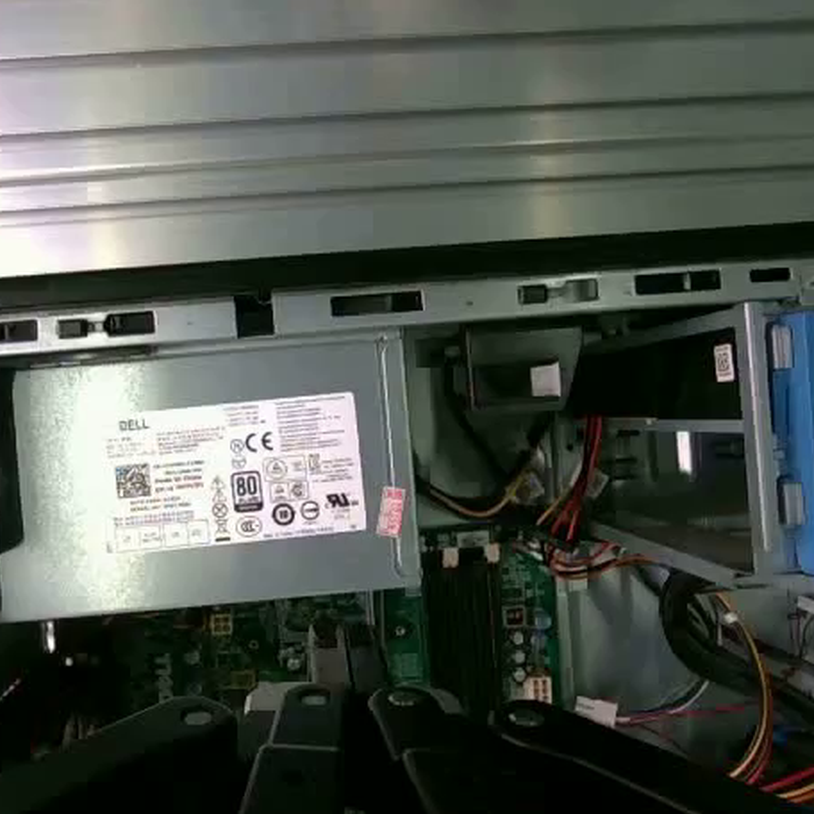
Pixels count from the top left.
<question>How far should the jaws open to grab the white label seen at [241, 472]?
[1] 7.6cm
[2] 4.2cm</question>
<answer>[2] 4.2cm</answer>
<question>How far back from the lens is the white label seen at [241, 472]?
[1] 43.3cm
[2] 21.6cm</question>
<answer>[2] 21.6cm</answer>
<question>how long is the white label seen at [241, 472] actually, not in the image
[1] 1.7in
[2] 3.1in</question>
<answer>[2] 3.1in</answer>
